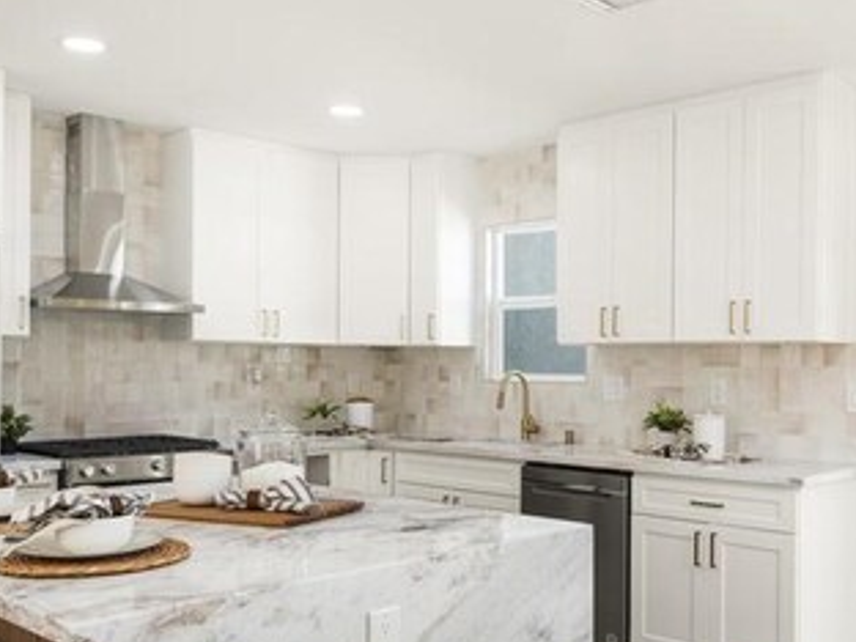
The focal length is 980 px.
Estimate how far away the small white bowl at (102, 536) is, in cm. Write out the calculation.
Endpoints: (55, 539), (136, 532)
Real span ≈ 15.3 cm
Span in the image = √((136 - 55)² + (539 - 532)²) = 81 px
Depth = focal length · real span / span in the image = 980 · 15.3 / 81 = 185.1 cm
